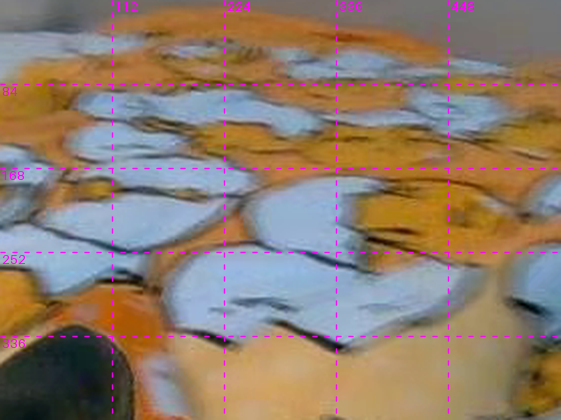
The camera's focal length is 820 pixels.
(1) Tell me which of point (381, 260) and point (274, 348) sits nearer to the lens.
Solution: Point (274, 348) is in front.
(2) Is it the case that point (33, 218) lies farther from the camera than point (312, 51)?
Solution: No.
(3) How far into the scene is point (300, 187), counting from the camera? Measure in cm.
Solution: About 61.5 cm from the camera.
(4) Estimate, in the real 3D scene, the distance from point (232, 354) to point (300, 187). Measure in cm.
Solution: roughly 25.4 cm
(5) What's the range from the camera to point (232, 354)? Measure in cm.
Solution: The camera is 37.9 cm from point (232, 354).
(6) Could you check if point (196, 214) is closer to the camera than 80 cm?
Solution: Yes.
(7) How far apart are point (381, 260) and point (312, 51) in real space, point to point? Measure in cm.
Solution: Straight line: 65.9 cm.
